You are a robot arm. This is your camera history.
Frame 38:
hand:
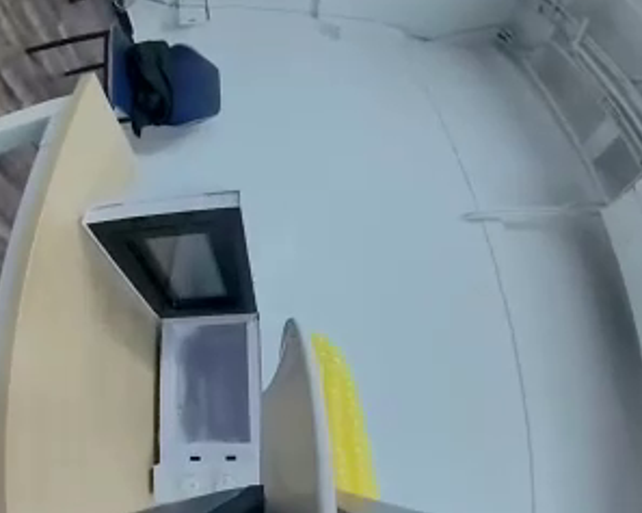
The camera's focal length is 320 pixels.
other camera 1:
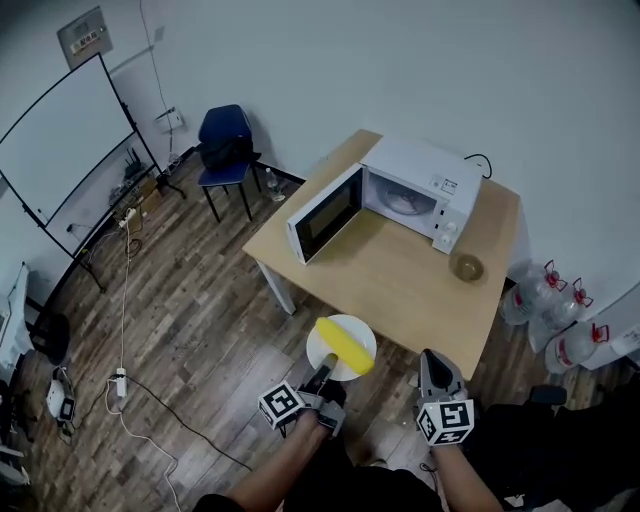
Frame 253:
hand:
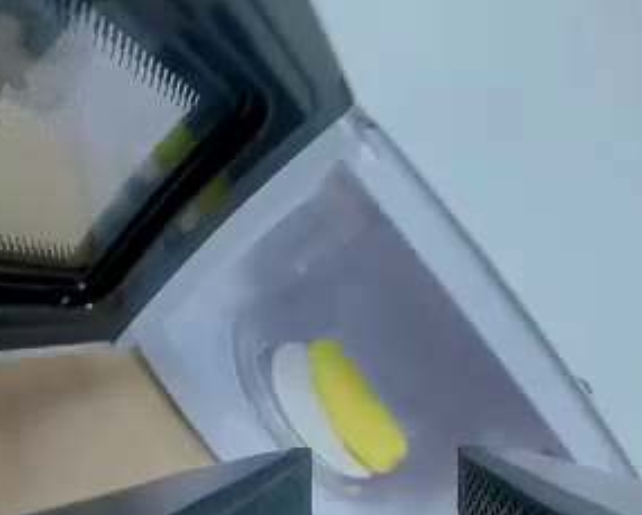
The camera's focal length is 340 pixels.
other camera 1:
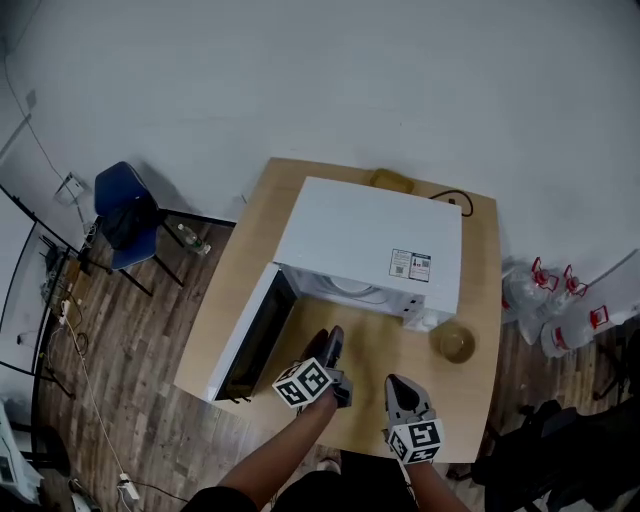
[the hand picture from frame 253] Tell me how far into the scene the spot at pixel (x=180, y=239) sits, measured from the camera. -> around 0.19 metres
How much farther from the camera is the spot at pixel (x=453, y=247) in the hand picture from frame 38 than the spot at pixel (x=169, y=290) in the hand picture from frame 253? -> 1.28 metres
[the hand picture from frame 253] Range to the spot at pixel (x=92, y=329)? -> around 0.20 metres
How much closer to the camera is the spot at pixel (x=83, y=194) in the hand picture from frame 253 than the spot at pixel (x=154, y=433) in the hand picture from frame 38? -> 0.40 metres
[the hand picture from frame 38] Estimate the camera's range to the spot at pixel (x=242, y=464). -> around 0.52 metres
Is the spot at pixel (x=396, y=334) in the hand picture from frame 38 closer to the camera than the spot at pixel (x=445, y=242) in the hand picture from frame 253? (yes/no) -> no
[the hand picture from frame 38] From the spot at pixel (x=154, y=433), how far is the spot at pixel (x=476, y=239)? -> around 1.54 metres
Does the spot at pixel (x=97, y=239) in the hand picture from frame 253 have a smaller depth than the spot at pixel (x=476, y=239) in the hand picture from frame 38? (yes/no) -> yes
